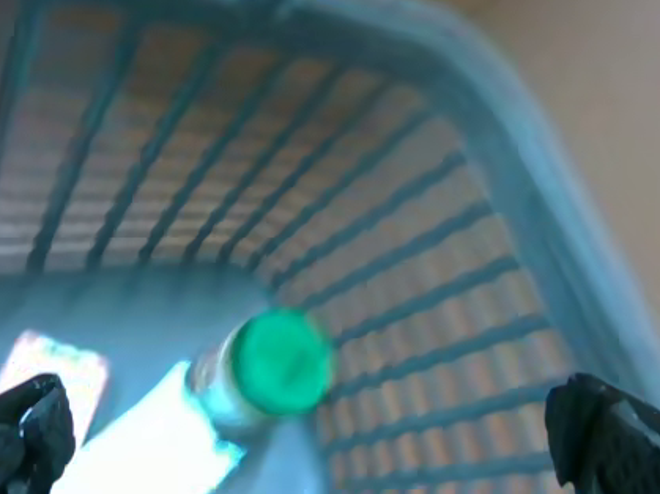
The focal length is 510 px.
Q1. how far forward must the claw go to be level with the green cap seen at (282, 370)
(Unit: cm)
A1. 17.1cm

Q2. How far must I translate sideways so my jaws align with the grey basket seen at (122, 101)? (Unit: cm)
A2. 8.8cm left

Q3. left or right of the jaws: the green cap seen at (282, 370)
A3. Left

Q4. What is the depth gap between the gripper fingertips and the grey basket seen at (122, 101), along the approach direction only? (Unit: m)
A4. 0.158m

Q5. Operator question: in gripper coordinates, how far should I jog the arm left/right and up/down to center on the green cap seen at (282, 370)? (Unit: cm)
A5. 2.2cm left, 14.9cm down

